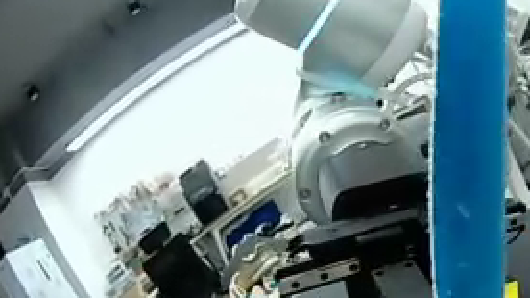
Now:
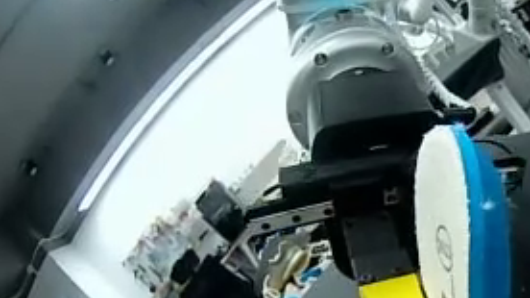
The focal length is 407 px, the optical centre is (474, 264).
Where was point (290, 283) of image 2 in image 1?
[258, 285]
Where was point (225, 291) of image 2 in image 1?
[187, 272]
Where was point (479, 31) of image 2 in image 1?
hidden
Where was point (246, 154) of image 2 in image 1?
[238, 144]
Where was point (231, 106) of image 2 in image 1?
[237, 91]
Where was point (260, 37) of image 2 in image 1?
hidden
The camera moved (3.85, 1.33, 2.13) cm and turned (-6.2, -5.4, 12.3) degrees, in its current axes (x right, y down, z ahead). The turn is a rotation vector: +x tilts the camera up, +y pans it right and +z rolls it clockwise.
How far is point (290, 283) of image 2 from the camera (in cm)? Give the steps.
Same point in image 1: (258, 285)
Lens distortion: too large to triangulate
Depth ~ 135.9 cm
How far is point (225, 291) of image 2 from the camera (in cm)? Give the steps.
Same point in image 1: (187, 272)
Lens distortion: too large to triangulate
Depth ~ 290.8 cm
